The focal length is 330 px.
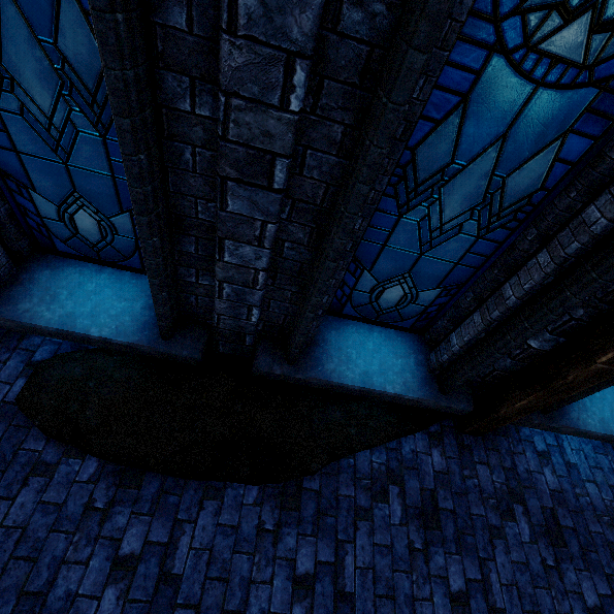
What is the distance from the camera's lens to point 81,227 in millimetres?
3114

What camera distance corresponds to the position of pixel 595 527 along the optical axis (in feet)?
12.3

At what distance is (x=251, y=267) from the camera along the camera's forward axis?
2.66 m

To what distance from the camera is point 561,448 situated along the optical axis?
14.1 feet

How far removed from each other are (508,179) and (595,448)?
14.0 ft

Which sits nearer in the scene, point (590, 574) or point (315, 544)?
point (315, 544)

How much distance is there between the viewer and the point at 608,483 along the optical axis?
163 inches

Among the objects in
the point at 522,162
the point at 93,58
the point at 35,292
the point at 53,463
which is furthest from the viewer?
the point at 35,292

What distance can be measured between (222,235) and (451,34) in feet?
5.63

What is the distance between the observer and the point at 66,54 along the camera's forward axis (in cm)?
204

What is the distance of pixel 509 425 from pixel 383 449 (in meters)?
1.89

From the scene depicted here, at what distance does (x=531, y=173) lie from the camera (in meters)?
2.34

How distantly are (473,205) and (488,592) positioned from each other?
11.8ft

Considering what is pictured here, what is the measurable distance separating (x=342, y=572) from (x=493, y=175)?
3548 millimetres

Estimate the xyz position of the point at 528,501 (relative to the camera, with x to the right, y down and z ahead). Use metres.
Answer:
(2.56, 2.24, 3.76)

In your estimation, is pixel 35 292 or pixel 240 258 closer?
pixel 240 258

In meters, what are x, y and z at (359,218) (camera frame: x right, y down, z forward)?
(0.35, -0.59, 2.21)

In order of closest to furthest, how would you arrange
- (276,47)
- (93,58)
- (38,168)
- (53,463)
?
(276,47), (93,58), (38,168), (53,463)

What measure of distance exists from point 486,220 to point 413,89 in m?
1.57

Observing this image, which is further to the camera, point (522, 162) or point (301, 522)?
point (301, 522)

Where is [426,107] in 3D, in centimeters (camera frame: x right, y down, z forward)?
(75, -125, 209)

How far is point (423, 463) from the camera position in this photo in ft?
12.3

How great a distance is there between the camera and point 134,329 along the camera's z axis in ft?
10.6
